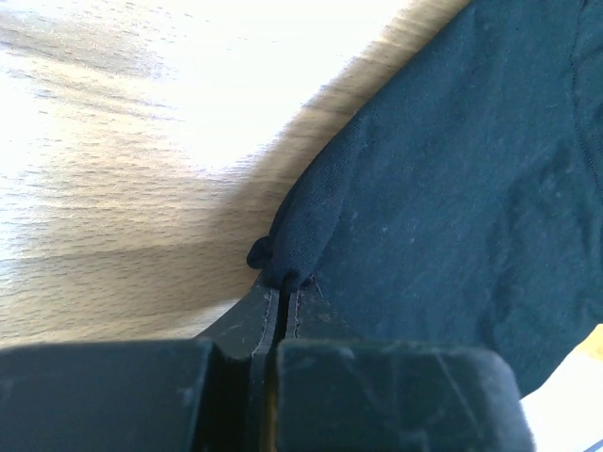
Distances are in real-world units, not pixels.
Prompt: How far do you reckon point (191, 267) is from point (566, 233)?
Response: Approximately 230 millimetres

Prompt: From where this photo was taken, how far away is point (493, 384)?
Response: Approximately 32 millimetres

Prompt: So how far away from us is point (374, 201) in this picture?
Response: Approximately 160 millimetres

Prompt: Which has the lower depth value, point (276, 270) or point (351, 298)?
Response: Point (276, 270)

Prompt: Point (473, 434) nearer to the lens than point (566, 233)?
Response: Yes

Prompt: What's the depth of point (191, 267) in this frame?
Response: Approximately 135 millimetres

